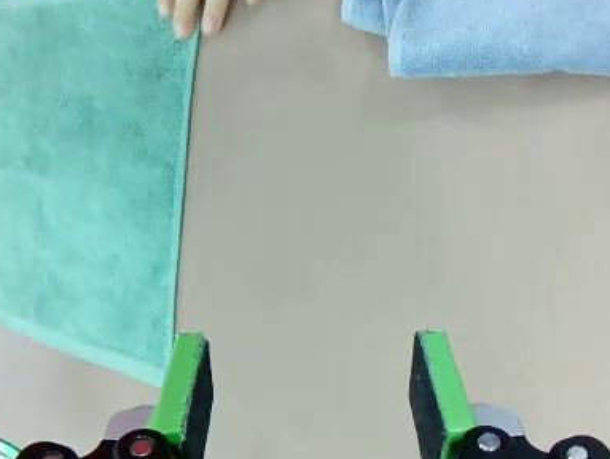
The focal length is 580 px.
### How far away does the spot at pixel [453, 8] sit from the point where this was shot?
Approximately 32.7 cm.

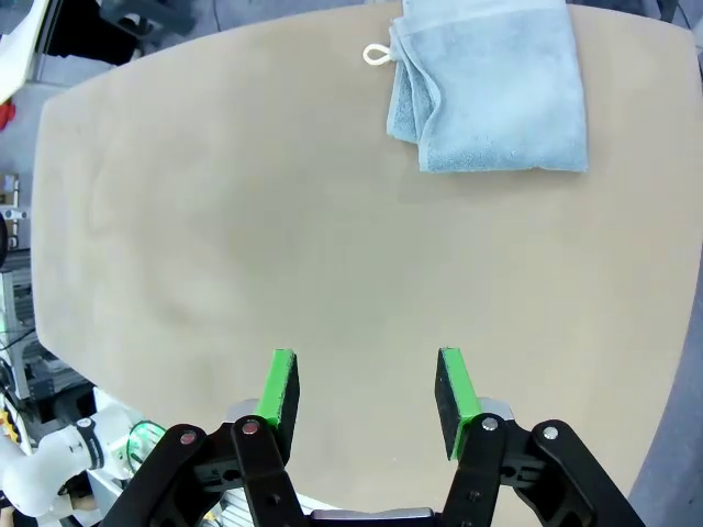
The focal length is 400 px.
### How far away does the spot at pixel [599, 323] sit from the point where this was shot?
Approximately 31.6 cm.

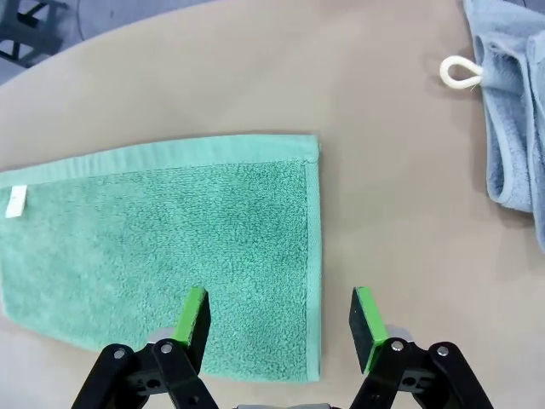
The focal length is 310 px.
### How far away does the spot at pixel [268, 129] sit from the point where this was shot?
Approximately 19.5 cm.

